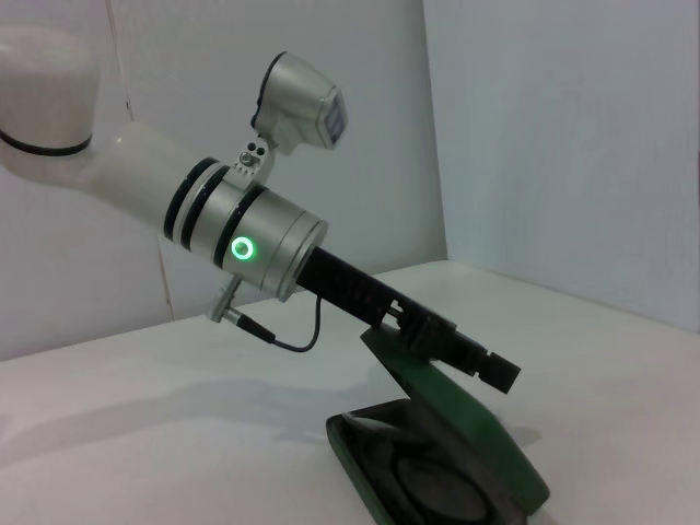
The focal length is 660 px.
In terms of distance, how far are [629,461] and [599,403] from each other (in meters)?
0.078

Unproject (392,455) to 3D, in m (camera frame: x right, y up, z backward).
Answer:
(0.022, -0.122, -0.424)

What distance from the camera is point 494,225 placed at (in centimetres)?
79.8

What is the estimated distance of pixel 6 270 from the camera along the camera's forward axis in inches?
27.82

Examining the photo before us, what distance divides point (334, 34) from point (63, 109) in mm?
501

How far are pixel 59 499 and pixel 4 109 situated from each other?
253mm

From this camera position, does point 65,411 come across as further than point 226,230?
Yes

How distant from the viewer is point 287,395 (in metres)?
0.559

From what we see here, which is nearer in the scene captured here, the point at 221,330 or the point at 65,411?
the point at 65,411

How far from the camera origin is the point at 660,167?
0.549 meters

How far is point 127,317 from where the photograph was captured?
777mm

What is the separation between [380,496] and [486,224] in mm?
488

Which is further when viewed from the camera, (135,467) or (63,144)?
(135,467)

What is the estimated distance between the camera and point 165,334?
2.449 feet

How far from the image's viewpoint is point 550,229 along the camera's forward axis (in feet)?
2.297

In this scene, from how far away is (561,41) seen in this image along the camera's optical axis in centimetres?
61.7

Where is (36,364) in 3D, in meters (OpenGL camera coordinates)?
(-0.332, -0.104, -0.693)

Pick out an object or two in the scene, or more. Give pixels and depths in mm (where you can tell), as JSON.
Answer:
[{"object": "glasses", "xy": [431, 485]}, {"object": "tilted lid", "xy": [459, 422], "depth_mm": 344}, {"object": "case", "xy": [360, 470], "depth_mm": 415}]
